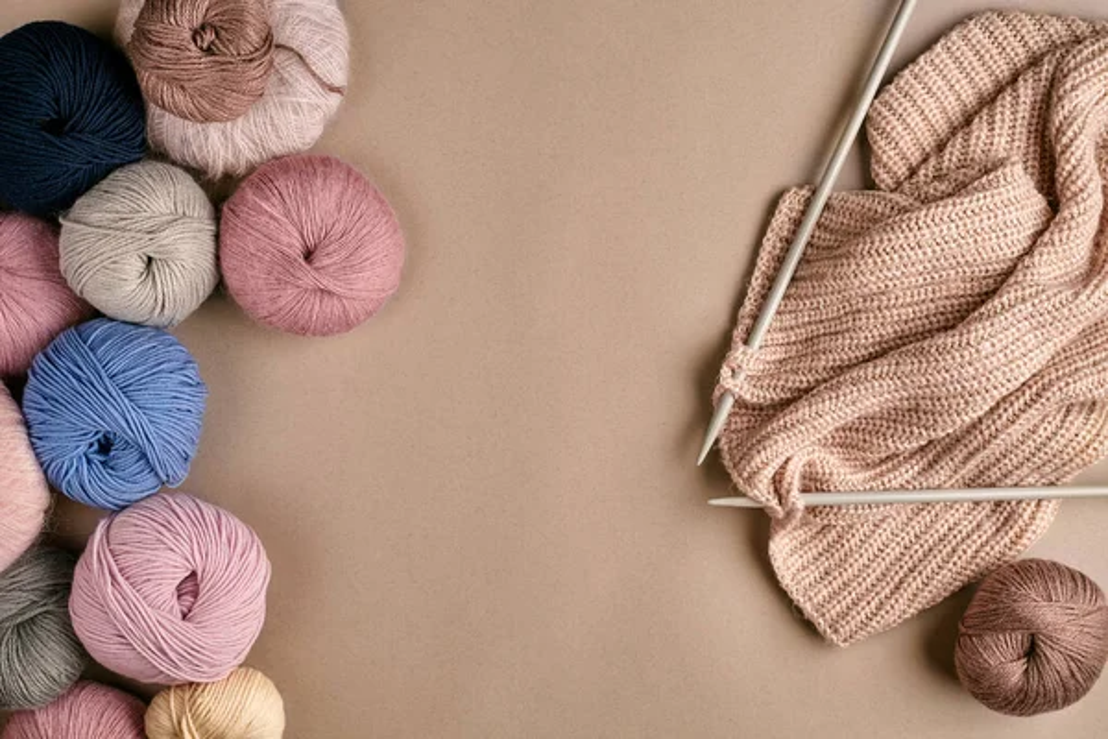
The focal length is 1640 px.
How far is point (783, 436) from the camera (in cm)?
75.1
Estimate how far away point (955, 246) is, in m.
0.735
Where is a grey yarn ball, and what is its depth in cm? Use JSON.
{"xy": [143, 244], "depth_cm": 74.5}
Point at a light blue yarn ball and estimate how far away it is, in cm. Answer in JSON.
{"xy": [115, 412], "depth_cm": 74.2}
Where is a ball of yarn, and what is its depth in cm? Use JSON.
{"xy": [170, 592], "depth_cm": 74.7}
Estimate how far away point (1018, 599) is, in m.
0.721
